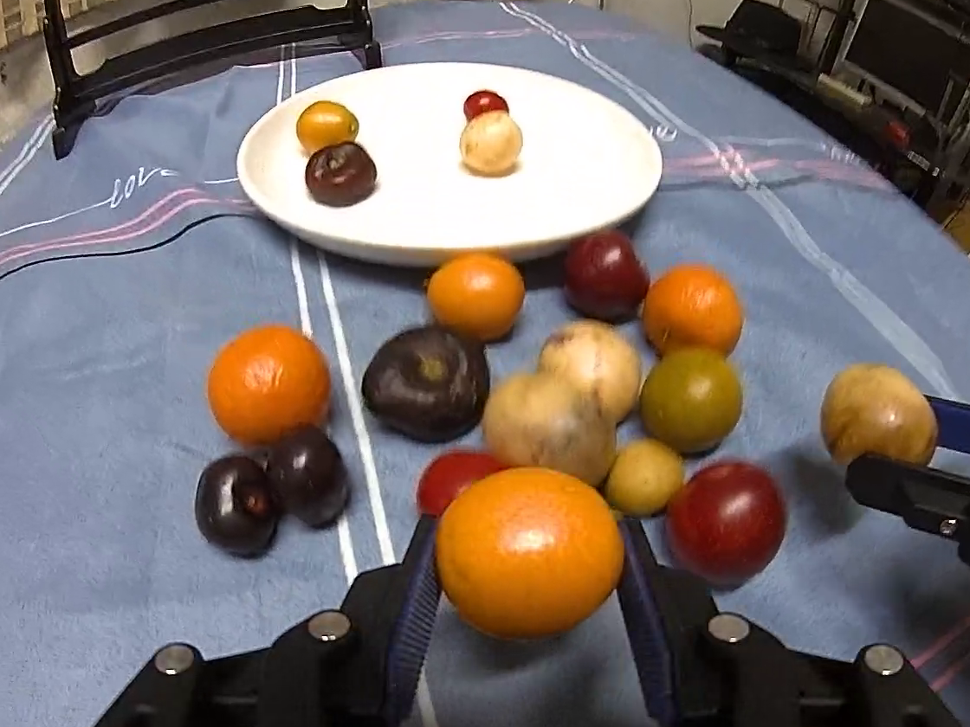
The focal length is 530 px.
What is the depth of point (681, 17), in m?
1.164
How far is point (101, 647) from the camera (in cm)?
12.0
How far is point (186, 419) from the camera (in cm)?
18.2
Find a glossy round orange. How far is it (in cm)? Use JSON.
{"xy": [529, 552], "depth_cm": 9.8}
